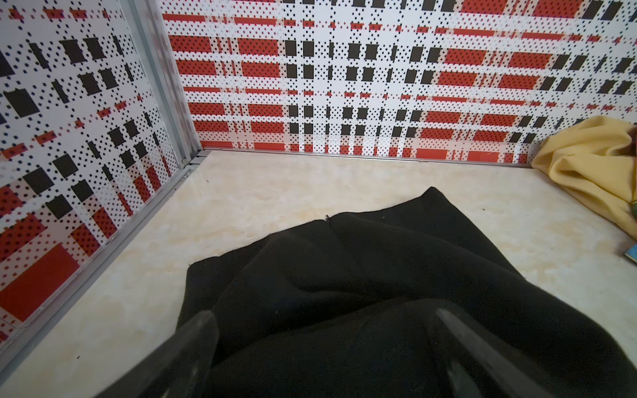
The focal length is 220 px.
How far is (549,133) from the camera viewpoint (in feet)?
1.544

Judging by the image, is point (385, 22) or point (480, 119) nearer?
point (385, 22)

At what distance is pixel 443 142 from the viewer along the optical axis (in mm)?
488

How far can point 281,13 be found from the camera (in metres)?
0.358

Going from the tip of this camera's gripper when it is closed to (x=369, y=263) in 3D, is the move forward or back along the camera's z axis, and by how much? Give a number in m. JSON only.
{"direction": "forward", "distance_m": 0.139}

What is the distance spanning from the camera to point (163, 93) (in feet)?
1.285

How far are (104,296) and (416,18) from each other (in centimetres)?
53.0

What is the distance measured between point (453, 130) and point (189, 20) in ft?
1.724

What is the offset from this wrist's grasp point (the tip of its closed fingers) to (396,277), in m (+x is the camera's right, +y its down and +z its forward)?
(0.071, 0.020, 0.118)

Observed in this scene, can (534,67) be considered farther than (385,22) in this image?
Yes

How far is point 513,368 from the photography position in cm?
6.0

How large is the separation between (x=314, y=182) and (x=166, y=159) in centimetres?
30.3

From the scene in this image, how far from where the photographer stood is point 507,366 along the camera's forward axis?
0.200ft

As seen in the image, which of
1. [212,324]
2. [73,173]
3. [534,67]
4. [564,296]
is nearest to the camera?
[212,324]

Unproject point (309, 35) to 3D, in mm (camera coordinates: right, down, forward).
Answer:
(-22, -253, 377)

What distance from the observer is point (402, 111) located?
1.482 feet

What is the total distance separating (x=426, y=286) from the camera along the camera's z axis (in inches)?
7.66

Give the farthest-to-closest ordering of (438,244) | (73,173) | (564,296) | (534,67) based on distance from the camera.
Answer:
(534,67), (73,173), (564,296), (438,244)

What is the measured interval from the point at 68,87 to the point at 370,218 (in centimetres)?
39.7

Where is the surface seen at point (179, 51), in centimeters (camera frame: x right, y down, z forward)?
(-24.9, -23.6, 38.8)

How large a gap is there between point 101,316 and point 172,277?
0.187ft

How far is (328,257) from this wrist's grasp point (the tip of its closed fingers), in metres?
0.144

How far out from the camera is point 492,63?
0.399 m

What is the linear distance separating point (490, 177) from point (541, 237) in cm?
13.9

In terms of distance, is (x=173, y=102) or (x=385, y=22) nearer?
(x=385, y=22)

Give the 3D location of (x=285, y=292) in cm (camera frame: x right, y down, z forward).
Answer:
(-2.8, 6.7, 16.8)

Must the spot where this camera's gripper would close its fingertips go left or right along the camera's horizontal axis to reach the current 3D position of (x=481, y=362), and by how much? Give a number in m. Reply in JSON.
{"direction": "right", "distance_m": 0.046}
